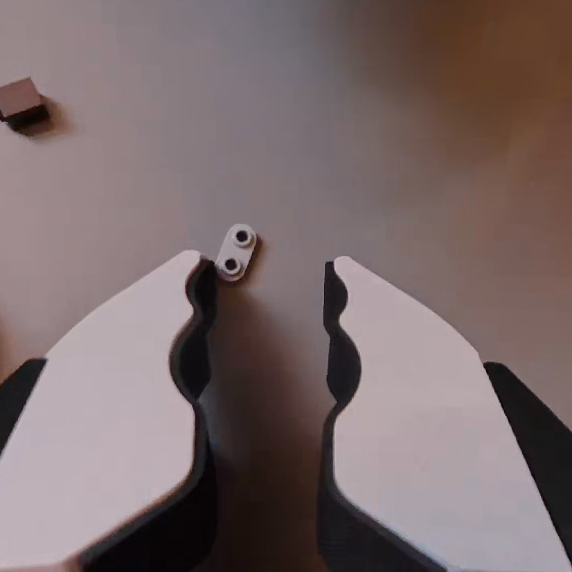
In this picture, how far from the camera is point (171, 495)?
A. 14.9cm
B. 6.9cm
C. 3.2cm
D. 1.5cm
B
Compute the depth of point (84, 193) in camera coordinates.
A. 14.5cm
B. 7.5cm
A
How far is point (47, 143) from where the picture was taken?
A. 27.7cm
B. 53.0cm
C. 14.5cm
C
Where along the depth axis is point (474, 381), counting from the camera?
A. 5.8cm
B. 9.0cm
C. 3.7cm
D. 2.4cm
B
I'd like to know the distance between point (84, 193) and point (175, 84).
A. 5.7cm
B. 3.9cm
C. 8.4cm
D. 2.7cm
B
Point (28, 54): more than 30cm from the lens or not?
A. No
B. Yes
A
